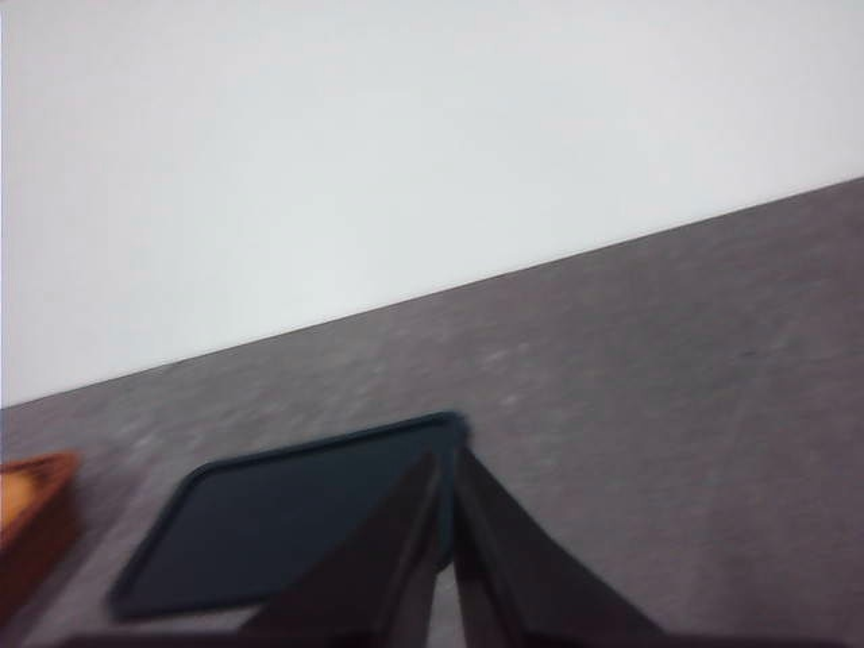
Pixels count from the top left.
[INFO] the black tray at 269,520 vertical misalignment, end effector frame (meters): 0.237 down
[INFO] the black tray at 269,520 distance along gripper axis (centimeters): 27.5
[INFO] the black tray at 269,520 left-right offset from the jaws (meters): 0.132 left
